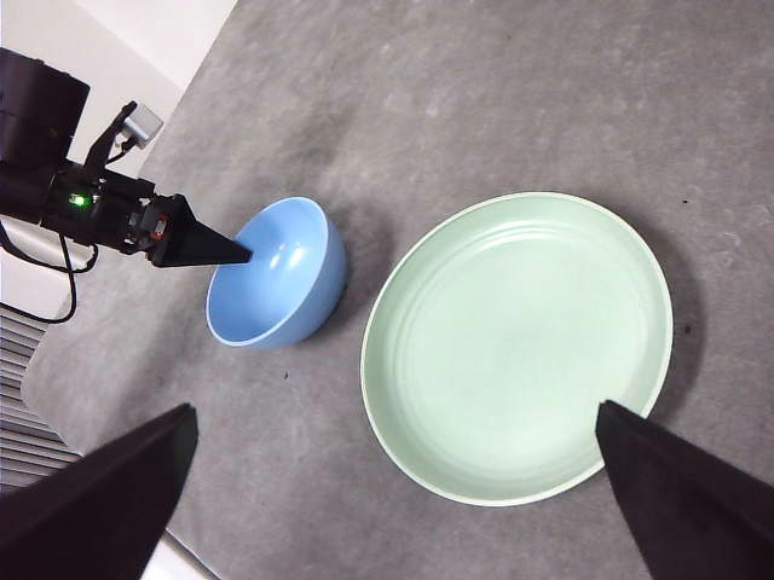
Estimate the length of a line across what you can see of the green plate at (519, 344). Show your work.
Real span ≈ 19.4 cm
Edge pixels: (405, 473), (624, 222)
Apparent span = sqrt((624 - 405)^2 + (473 - 222)^2) = 333 px
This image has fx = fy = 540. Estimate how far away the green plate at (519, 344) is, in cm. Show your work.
Distance = focal length * real span / apparent span = 540 * 19.4 / 333 = 31.5 cm
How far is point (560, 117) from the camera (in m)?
0.406
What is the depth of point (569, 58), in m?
0.426
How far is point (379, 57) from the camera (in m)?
0.580
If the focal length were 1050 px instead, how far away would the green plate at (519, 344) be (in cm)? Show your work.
Distance = focal length * real span / apparent span = 1050 * 19.4 / 333 = 61.2 cm
